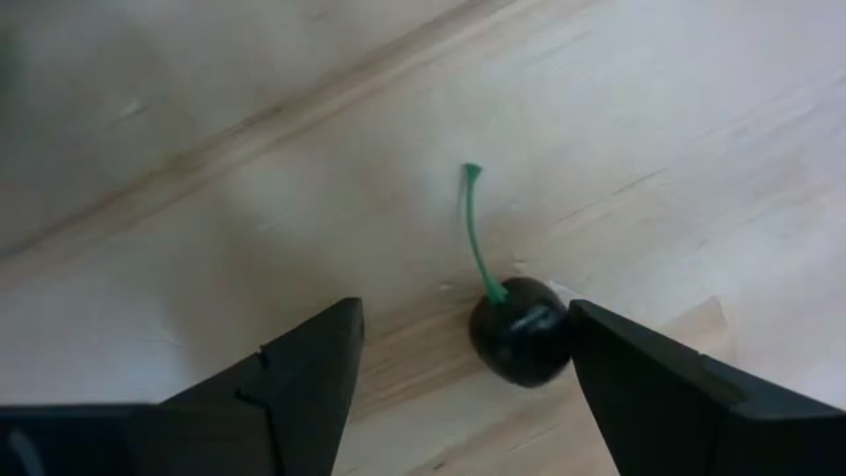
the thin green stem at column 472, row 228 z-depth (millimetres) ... 112
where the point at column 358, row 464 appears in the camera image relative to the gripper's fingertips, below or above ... below
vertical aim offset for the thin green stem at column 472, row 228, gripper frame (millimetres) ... up: 21
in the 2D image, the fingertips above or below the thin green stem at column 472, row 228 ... below
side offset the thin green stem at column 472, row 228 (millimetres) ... right: 2
